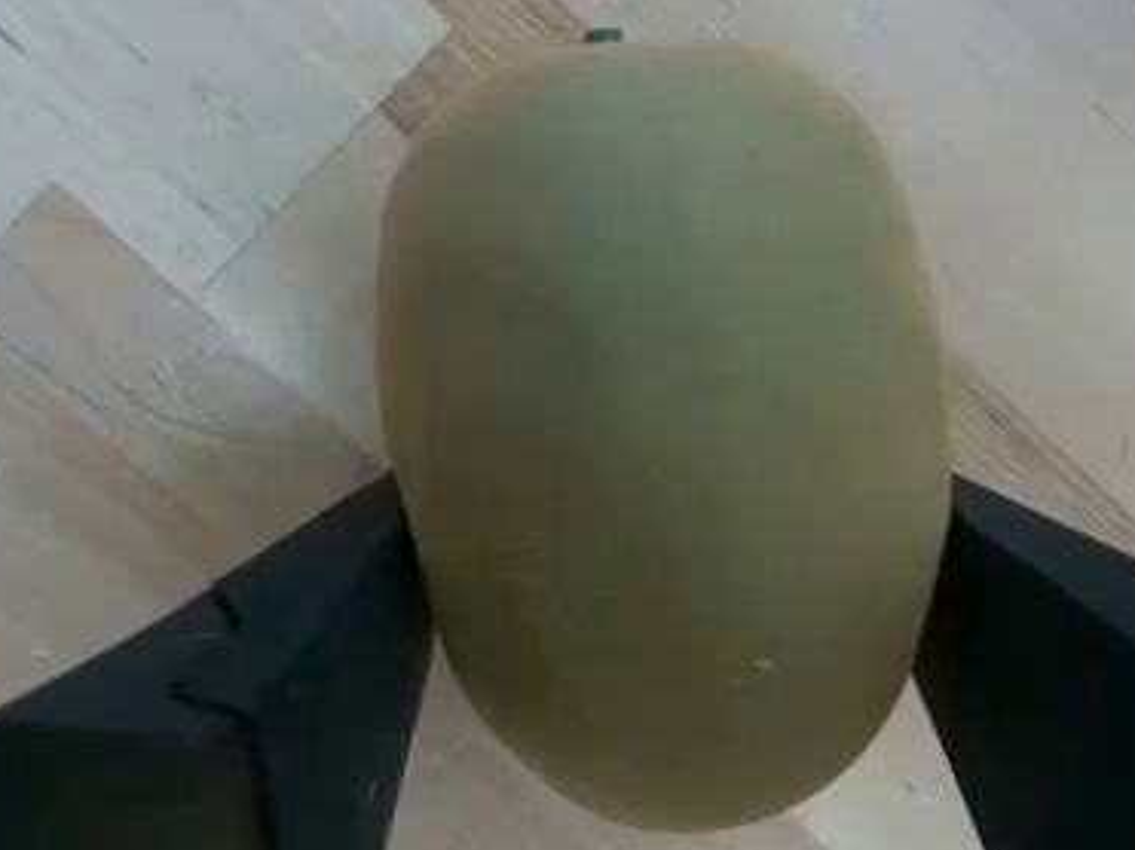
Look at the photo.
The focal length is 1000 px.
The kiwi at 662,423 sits three inches from the camera.
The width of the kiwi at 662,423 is two inches.
